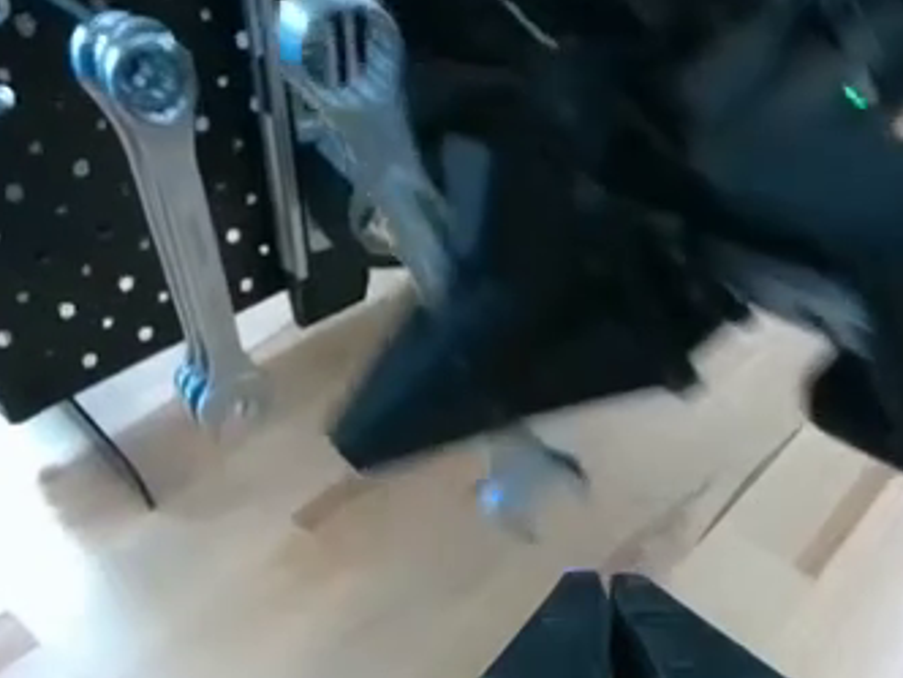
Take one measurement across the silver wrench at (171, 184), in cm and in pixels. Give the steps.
Actual size ≈ 13.2 cm
Endpoints: (114, 11), (249, 417)
Apparent size = √((249 - 114)² + (417 - 11)²) = 428 px
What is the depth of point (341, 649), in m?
0.316
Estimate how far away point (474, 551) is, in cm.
34.6
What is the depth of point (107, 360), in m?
0.371
